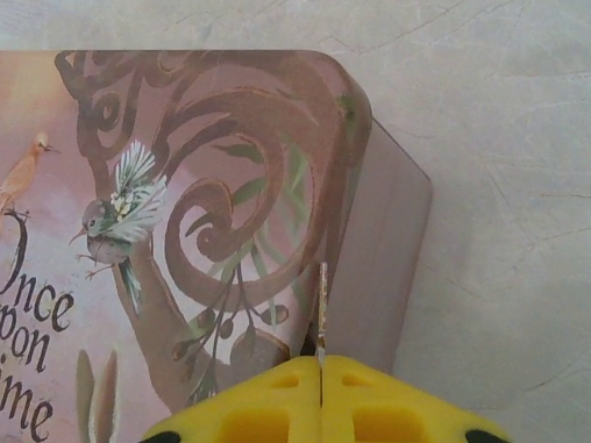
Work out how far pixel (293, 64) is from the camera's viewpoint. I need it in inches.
4.5 inches

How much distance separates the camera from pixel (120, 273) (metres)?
0.122 metres

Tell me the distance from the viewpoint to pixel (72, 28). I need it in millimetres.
312 millimetres

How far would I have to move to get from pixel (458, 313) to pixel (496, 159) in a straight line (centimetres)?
5.6 centimetres

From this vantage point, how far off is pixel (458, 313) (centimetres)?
15.6 centimetres

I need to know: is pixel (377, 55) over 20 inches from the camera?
no

